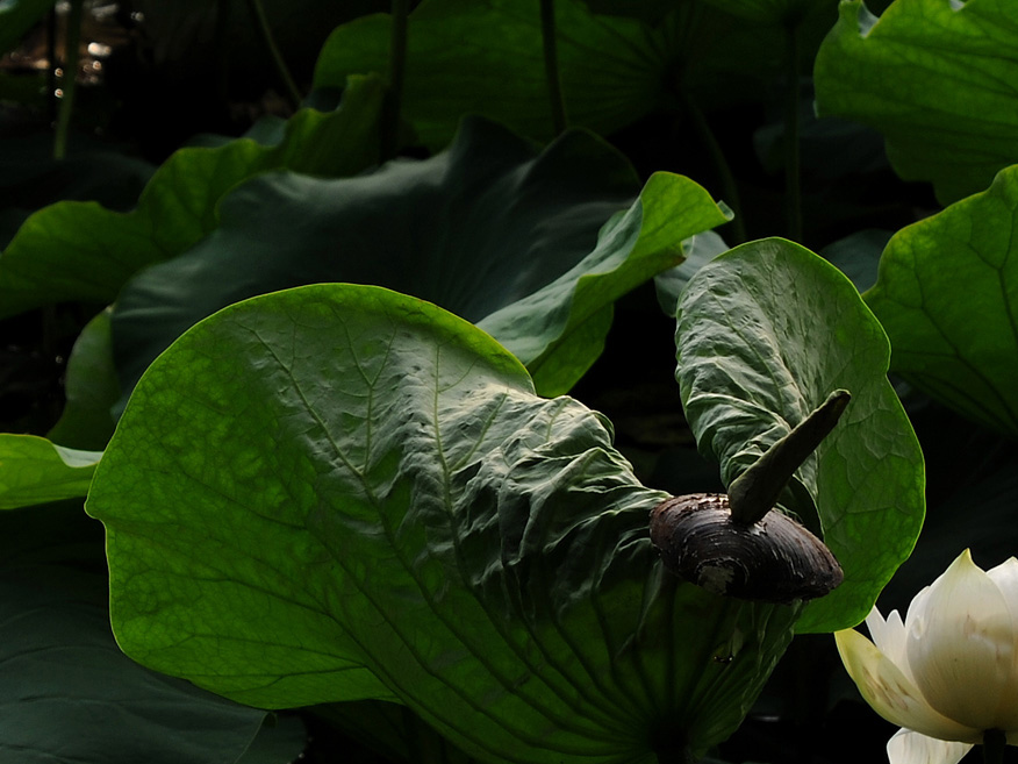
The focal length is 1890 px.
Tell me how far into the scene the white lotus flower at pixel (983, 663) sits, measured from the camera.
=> 107.6 cm
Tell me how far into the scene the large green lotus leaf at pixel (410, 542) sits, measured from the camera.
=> 109.8 cm
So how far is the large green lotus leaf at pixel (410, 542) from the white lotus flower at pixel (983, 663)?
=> 33.6 cm
